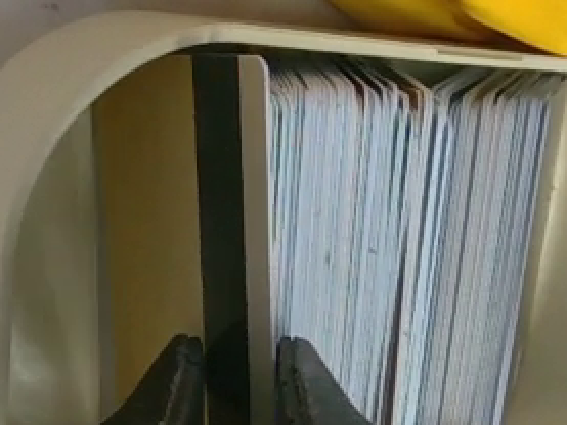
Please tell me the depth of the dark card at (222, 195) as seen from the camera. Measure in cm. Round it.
Estimated at 14 cm.
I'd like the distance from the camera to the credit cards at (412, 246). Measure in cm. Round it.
Its depth is about 19 cm.
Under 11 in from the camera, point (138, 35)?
Yes.
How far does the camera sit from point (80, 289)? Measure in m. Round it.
Close to 0.18 m.
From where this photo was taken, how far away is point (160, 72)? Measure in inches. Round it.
6 in.
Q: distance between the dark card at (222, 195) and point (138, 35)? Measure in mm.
About 28 mm, straight-line.
